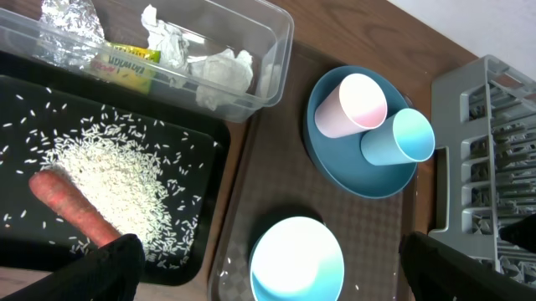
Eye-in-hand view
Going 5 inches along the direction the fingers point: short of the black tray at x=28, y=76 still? yes
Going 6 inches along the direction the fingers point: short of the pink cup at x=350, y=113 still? yes
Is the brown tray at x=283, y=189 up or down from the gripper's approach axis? down
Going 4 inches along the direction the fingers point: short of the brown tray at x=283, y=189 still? yes
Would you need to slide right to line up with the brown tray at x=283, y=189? yes
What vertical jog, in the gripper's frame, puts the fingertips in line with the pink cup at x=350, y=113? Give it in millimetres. 40 millimetres down
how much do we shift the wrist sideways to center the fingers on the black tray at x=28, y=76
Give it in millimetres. 263 millimetres left
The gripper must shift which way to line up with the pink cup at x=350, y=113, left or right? right
